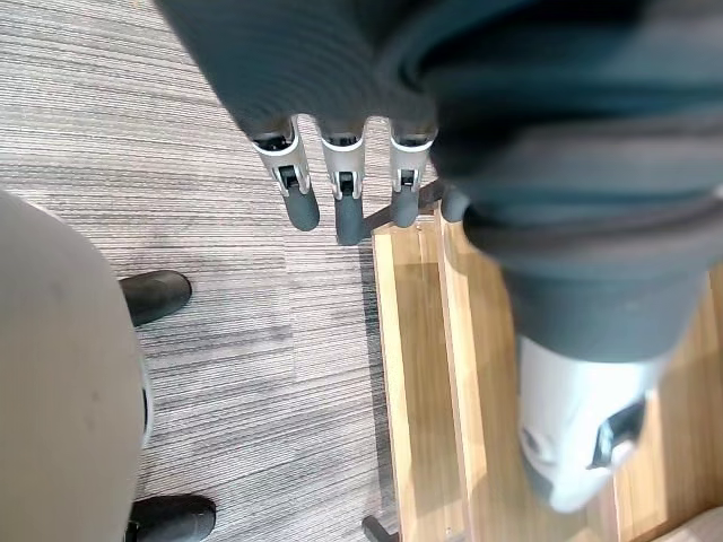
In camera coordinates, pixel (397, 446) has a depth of 53.5 centimetres.
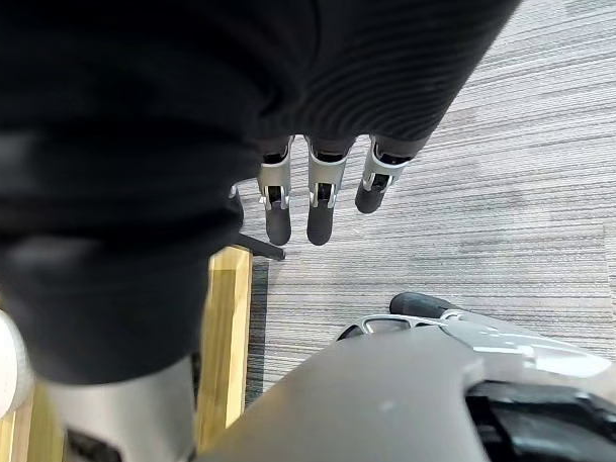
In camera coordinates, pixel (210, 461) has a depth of 6.5 centimetres.
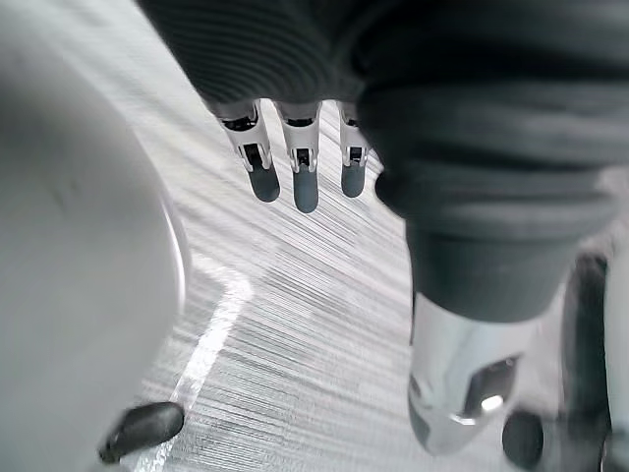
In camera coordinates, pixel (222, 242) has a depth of 55.6 centimetres.
